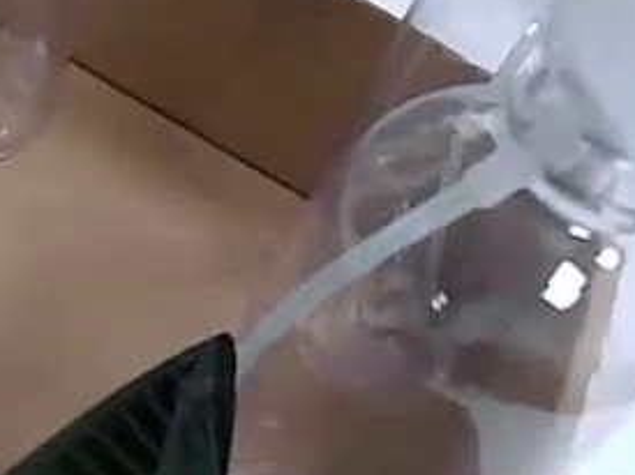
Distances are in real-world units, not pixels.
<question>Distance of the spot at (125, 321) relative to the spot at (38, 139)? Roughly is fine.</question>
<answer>~5 centimeters</answer>
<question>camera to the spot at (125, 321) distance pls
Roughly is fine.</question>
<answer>~22 centimeters</answer>
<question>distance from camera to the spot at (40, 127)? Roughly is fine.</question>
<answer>~24 centimeters</answer>
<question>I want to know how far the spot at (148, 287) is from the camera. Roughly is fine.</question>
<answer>~22 centimeters</answer>
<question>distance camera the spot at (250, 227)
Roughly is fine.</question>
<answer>~24 centimeters</answer>
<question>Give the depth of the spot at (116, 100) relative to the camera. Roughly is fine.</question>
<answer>~25 centimeters</answer>
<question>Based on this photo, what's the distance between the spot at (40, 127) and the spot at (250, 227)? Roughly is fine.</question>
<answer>~5 centimeters</answer>
